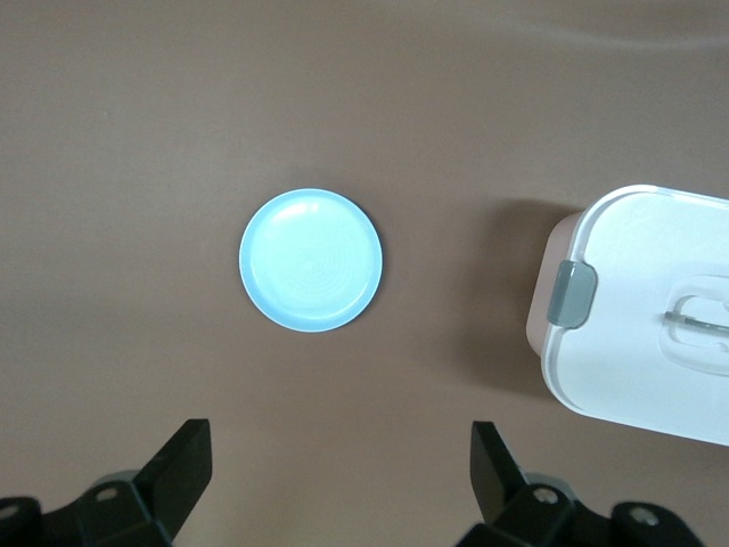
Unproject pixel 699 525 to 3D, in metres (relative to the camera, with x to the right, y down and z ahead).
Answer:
(0.468, 0.349, 0.620)

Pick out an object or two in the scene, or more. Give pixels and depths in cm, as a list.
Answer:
- blue plate (310, 260): 57.9 cm

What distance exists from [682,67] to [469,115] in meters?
0.267

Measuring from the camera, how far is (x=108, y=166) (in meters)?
0.577

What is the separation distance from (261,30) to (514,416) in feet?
1.989

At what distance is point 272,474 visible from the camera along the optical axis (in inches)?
24.66

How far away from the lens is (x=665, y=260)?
1.385 feet

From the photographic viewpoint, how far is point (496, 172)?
56.5 cm

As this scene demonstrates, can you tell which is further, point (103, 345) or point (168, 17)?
point (103, 345)

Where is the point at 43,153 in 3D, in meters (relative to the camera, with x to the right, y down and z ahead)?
(-0.427, -0.165, 0.576)

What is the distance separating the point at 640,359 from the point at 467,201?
0.875ft

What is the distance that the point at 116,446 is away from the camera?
627mm

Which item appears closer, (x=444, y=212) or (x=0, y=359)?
(x=444, y=212)

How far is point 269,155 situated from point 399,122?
172mm

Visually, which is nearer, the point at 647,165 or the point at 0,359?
the point at 647,165

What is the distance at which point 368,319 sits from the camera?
594mm

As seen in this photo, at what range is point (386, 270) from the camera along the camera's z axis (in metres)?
0.585

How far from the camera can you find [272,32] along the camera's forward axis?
550mm
